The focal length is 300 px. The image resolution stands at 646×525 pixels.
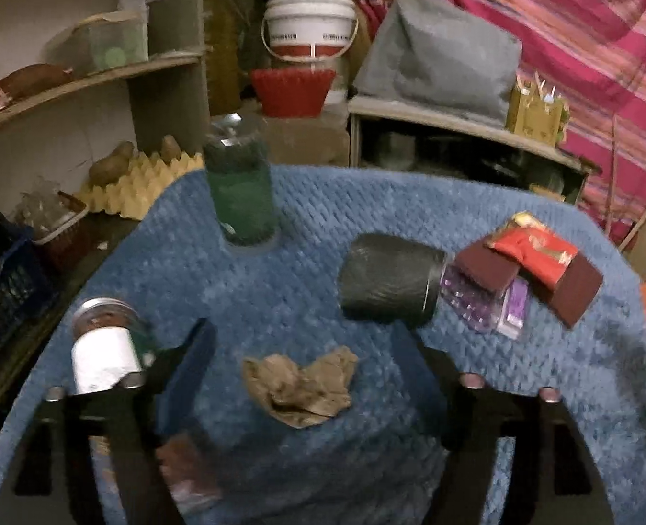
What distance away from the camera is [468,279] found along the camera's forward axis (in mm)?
248

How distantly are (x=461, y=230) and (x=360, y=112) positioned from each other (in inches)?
19.58

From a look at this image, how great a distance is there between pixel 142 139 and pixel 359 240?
0.772 metres

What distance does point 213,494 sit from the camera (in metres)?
0.116

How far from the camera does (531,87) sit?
1.876 ft

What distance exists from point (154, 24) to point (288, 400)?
2.685ft

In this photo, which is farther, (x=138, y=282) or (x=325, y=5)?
(x=325, y=5)

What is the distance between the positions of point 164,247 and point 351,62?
2.875 feet

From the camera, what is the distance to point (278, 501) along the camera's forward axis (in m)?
0.121

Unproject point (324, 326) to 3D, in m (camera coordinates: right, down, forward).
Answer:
(0.002, 0.048, 0.219)

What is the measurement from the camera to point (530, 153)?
2.413 ft

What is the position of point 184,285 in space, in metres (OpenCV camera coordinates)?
(-0.122, 0.022, 0.241)

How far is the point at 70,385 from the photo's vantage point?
0.147 m

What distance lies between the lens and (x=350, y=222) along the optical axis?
324mm

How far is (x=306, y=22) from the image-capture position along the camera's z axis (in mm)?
651

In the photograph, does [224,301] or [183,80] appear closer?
[224,301]

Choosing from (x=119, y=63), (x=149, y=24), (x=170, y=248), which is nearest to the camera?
(x=170, y=248)

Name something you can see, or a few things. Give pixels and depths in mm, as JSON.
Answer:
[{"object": "crumpled brown paper scrap", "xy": [301, 390], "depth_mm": 152}, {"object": "green bottle", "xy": [244, 191], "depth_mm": 226}, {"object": "white-labelled jar", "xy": [107, 349], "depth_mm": 131}, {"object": "purple case", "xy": [514, 303], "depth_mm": 226}, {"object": "blue cloth", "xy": [301, 253], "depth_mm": 284}]
